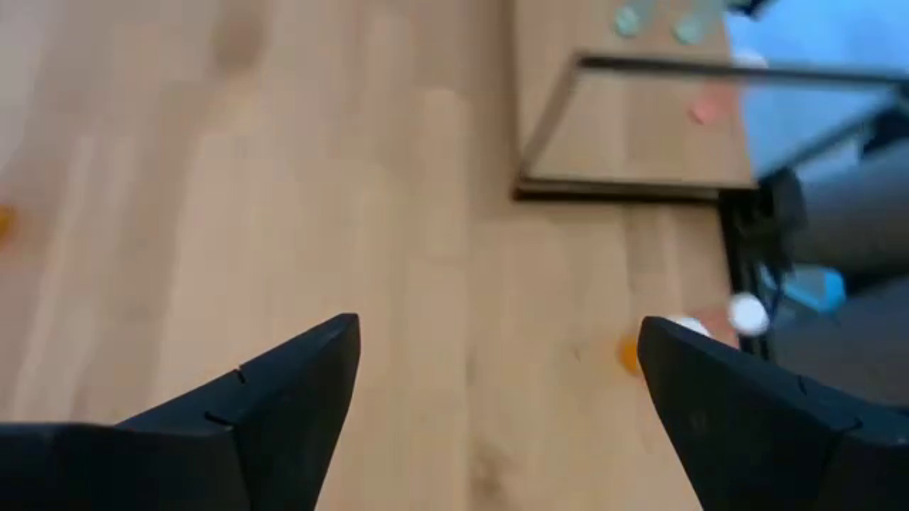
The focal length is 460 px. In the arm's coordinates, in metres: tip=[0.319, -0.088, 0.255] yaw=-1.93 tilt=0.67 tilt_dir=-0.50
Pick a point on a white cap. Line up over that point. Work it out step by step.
White cap: at (749, 320)
Spot straight below the gripper: (437, 388)
Offset right in the picture ≈ 0.221 m
Offset up in the picture ≈ 0.043 m
Picture right, in the arm's axes = (cos(yaw), sin(yaw)) = (cos(-1.93), sin(-1.93)) = (-0.352, -0.936)
Picture up, in the arm's axes = (-sin(yaw), cos(yaw)) = (0.936, -0.352)
Move = offset right × picture right + offset up × picture up = 0.221 × (-0.352, -0.936) + 0.043 × (0.936, -0.352) = (-0.038, -0.222) m
Goal = tip + move = (0.319, -0.088) + (-0.038, -0.222) = (0.281, -0.310) m
Length of the move = √((-0.038)² + (-0.222)²) = 0.225 m
Lined up to begin with (within 0.02 m)? 0.225 ≥ 0.02, so no
